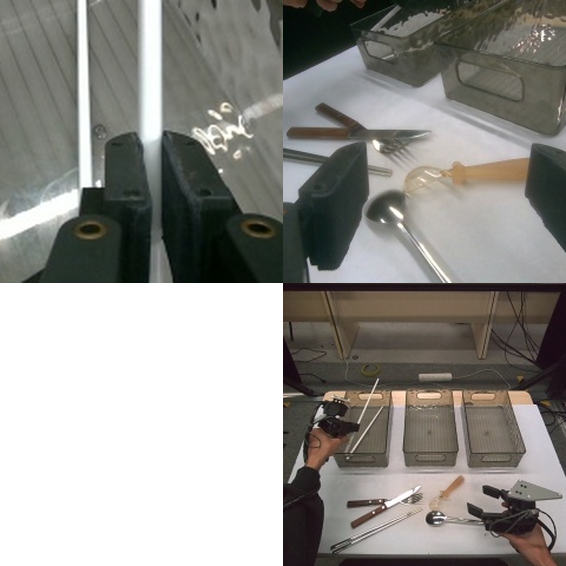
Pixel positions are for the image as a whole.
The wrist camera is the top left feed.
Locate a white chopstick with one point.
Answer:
(149, 28)

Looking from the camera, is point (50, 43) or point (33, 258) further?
point (50, 43)

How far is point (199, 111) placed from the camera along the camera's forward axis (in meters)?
0.216

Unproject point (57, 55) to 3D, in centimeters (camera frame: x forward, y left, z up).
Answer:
(21.7, 4.6, 4.7)

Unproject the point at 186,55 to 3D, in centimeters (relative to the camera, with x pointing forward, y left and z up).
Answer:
(22.7, -2.5, 4.8)

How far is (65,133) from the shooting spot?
0.201m

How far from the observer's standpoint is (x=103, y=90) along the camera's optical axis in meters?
0.213

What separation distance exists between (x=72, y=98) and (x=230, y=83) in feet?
0.276

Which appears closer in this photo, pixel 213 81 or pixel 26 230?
pixel 26 230

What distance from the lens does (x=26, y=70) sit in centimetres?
21.1

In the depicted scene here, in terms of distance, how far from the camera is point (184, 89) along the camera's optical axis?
0.721 ft

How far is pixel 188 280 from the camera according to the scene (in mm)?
73

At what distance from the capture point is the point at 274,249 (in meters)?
0.062

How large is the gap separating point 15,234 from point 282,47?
0.468 feet

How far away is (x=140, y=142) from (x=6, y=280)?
11.8 cm

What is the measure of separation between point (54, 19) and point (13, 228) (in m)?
0.119

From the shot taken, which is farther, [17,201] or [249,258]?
[17,201]

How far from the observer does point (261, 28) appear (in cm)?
17.7
